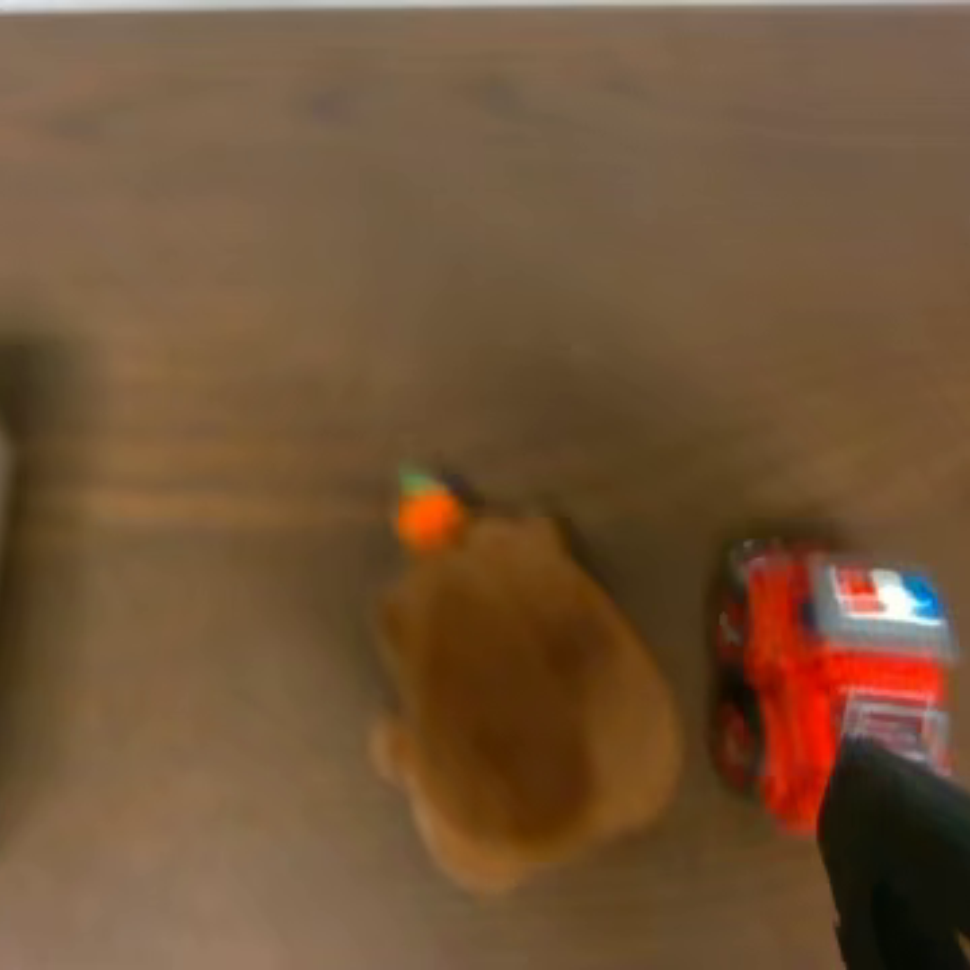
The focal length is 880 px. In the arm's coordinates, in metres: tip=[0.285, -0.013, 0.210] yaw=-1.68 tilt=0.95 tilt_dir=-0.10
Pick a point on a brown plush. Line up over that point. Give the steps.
Brown plush: pixel (526, 745)
Going straight down, the gripper lands at: (397, 921)
Error right in the image: about 0.039 m
Error up in the image: about 0.047 m
Image right, in the arm's axes = (cos(yaw), sin(yaw)) = (cos(-1.68), sin(-1.68)) = (-0.109, -0.994)
Image up, in the arm's axes = (-sin(yaw), cos(yaw)) = (0.994, -0.109)
Move = error right * image right + error up * image up = 0.039 * (-0.109, -0.994) + 0.047 * (0.994, -0.109) = (0.042, -0.044) m
Target = tip + move = (0.285, -0.013) + (0.042, -0.044) = (0.327, -0.057) m
Distance to move = sqrt(0.042^2 + (-0.044)^2) = 0.061 m
Lined up before moving (within 0.02 m)? 0.061 >= 0.02, so no
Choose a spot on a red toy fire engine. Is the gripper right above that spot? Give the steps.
Red toy fire engine: pixel (833, 637)
Going straight down, the gripper lands at: (397, 921)
Error right in the image: about 0.134 m
Error up in the image: about 0.075 m
Image right, in the arm's axes = (cos(yaw), sin(yaw)) = (cos(-1.68), sin(-1.68)) = (-0.109, -0.994)
Image up, in the arm's axes = (-sin(yaw), cos(yaw)) = (0.994, -0.109)
Move = error right * image right + error up * image up = 0.134 * (-0.109, -0.994) + 0.075 * (0.994, -0.109) = (0.060, -0.141) m
Target = tip + move = (0.285, -0.013) + (0.060, -0.141) = (0.345, -0.154) m
Distance to move = sqrt(0.060^2 + (-0.141)^2) = 0.153 m
Lined up (within 0.02 m)? 0.153 >= 0.02, so no
